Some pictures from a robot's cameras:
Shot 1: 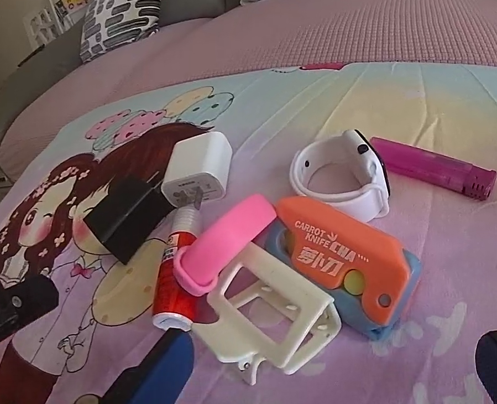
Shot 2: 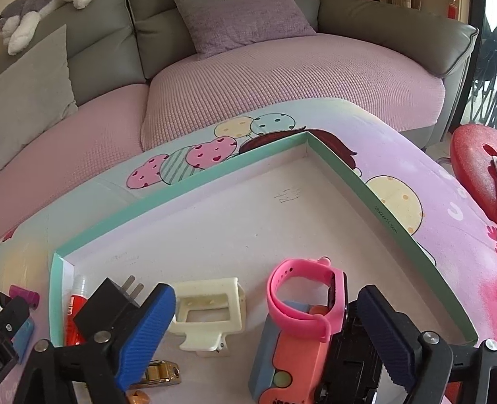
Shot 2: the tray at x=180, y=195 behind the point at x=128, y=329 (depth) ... 5.8 inches
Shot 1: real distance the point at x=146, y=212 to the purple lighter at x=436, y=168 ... 7.2 inches
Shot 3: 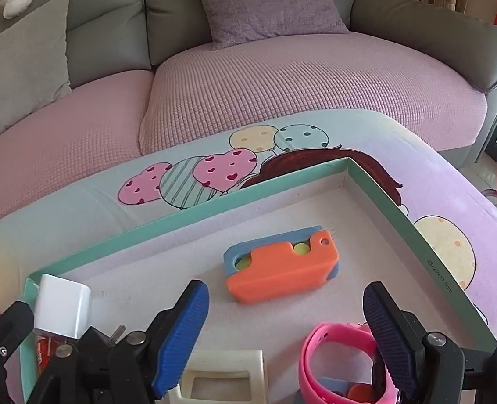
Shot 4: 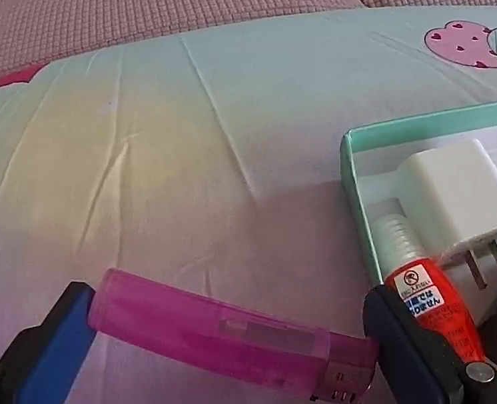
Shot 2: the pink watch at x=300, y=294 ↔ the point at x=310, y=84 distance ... 15.6 inches
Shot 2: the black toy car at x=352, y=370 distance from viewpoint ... 4.0 inches
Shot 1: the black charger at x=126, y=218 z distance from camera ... 8.4 inches
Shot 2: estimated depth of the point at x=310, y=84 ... 16.4 inches
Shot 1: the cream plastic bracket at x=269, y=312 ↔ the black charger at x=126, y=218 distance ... 4.5 inches
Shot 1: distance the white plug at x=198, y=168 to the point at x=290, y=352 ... 5.3 inches
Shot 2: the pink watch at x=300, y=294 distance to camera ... 6.2 inches
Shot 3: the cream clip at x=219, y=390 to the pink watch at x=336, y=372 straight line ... 2.6 inches
